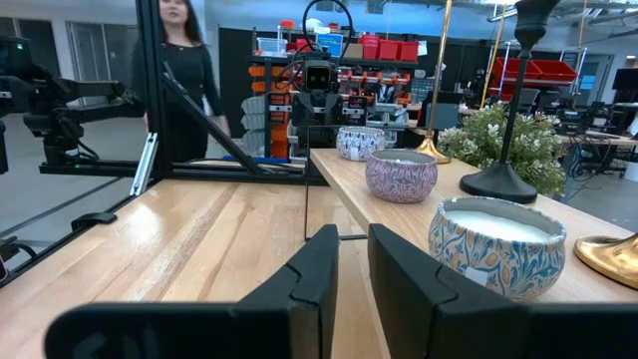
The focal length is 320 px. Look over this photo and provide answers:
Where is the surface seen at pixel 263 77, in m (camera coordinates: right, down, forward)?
(-0.475, -0.890, 2.775)

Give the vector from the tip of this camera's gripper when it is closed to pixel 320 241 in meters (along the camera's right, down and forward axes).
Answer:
(-0.010, -0.002, -0.020)

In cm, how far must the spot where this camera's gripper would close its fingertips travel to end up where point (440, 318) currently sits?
5.5

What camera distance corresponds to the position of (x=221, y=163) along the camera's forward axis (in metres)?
0.852

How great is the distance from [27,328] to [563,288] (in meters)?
0.445

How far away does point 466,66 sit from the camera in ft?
13.151

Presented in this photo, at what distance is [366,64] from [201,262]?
7.316ft

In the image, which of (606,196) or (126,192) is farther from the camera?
(606,196)

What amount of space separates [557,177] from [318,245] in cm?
48.5

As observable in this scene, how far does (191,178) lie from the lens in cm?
76.0

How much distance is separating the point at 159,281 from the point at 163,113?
0.452 m

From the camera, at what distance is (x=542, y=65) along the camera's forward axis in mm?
3449

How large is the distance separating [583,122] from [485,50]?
6.086 ft

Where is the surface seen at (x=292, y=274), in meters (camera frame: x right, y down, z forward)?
(-0.006, 0.020, 0.069)

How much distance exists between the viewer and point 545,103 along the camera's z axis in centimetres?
330.4

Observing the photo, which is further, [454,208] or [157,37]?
[157,37]

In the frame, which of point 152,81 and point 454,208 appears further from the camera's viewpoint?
point 152,81

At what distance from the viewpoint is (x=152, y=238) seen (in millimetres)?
490

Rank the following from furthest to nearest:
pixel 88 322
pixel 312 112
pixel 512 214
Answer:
pixel 312 112 > pixel 512 214 > pixel 88 322

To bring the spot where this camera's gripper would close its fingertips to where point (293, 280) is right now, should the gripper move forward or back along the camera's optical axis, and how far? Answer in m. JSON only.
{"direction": "back", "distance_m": 0.043}

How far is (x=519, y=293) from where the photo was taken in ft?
0.452

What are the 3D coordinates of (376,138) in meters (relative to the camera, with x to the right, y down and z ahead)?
(0.071, -0.053, 0.399)

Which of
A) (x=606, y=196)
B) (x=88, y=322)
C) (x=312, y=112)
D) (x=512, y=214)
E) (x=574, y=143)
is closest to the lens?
(x=88, y=322)

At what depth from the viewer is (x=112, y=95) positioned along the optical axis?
735 millimetres

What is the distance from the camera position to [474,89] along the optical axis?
3960 mm

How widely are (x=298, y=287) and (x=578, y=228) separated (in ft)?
0.898

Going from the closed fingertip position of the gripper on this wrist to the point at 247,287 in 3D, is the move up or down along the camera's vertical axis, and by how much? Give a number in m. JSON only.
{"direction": "down", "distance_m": 0.111}
